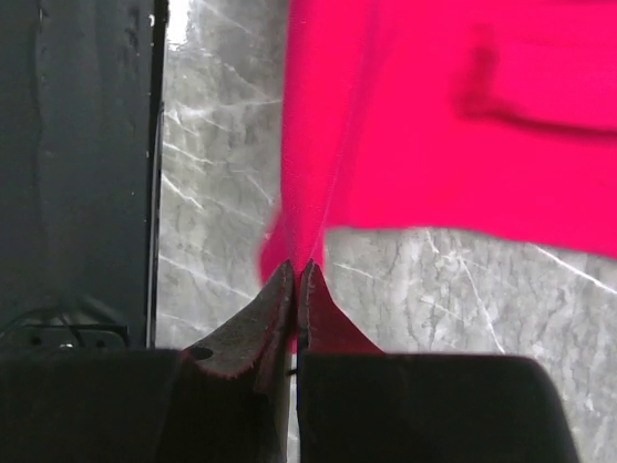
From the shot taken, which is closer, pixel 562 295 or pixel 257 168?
pixel 257 168

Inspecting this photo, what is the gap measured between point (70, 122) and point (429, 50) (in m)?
0.224

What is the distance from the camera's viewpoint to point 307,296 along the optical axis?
0.367 ft

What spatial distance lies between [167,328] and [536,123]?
0.286 meters

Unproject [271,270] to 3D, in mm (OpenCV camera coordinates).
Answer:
(-25, 27, 303)

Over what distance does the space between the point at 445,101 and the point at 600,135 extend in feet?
0.365

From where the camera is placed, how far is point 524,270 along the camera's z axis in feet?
1.065

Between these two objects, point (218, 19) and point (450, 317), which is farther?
point (450, 317)

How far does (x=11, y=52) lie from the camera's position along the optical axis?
0.247 meters

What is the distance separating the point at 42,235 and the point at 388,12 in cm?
25.6

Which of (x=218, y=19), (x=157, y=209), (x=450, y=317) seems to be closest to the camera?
(x=218, y=19)

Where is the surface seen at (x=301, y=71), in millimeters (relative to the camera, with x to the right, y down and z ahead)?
(-4, -100, 269)

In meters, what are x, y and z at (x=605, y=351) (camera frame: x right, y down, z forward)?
(0.244, 0.099, 0.353)

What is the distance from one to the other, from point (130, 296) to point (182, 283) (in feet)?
0.116

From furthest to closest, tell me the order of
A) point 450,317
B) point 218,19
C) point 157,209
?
point 450,317 → point 157,209 → point 218,19

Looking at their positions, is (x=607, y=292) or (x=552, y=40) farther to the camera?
(x=607, y=292)

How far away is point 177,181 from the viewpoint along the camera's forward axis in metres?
0.280

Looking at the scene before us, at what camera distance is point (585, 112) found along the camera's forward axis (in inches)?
10.95

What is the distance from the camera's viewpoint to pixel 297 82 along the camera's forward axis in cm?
27.0

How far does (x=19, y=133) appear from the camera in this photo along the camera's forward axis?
0.259 metres

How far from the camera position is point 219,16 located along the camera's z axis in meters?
0.257

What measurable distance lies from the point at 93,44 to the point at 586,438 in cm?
48.3

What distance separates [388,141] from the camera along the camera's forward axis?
0.278 meters
